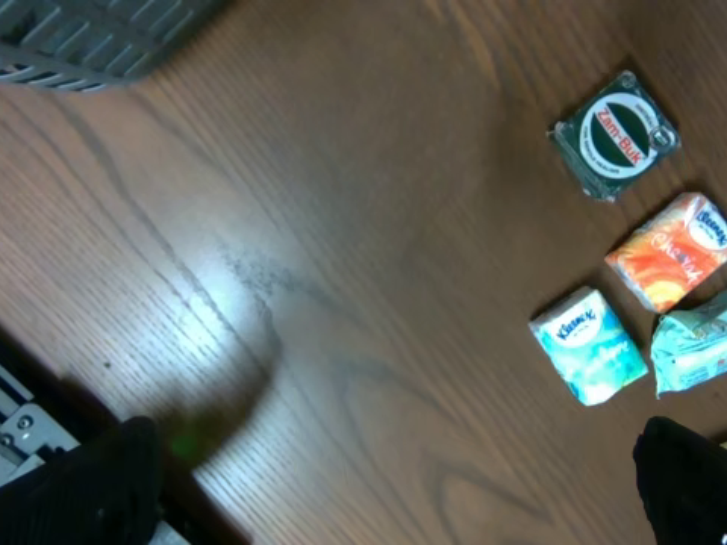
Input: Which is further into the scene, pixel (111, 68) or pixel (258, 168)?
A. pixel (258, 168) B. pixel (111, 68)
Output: A.
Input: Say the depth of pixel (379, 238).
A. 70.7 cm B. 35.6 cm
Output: B.
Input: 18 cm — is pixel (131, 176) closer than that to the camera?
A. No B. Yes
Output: A.
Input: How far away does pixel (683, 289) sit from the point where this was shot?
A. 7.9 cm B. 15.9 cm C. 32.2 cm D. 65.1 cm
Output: C.
